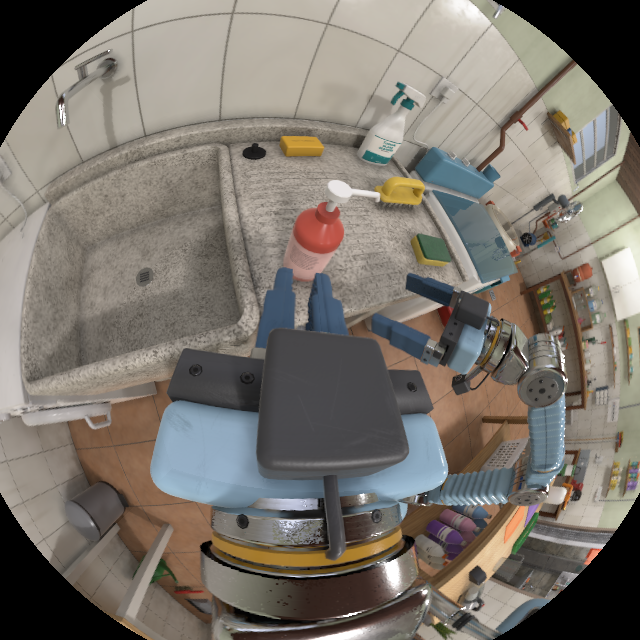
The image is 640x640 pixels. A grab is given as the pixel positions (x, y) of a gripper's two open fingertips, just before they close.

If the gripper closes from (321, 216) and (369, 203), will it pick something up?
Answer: Yes

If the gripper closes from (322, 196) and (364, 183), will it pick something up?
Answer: No

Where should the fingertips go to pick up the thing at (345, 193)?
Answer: [[315, 208], [371, 204]]

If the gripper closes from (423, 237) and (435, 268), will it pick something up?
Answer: Yes

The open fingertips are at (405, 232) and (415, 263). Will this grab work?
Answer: No

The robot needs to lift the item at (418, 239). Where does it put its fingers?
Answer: [[412, 235], [426, 268]]

